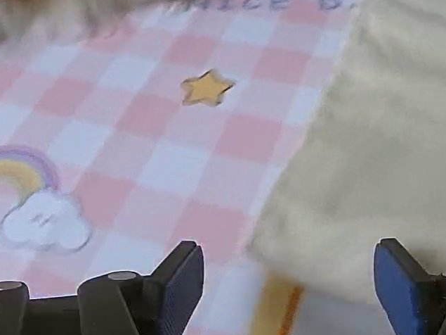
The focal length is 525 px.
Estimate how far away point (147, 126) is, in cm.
24.5
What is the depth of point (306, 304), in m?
0.18
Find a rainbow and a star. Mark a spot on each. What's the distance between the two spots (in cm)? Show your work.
Rainbow: at (7, 167), depth ≈ 22.7 cm
Star: at (207, 89), depth ≈ 26.3 cm
Offset across the image ≈ 10.2 cm
Depth offset = 26.3 - 22.7 = 3.6 cm
Straight-line distance = sqrt(offset across the image^2 + depth offset^2) = sqrt(10.2^2 + 3.6^2) = 10.8 cm
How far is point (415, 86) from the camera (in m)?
0.25
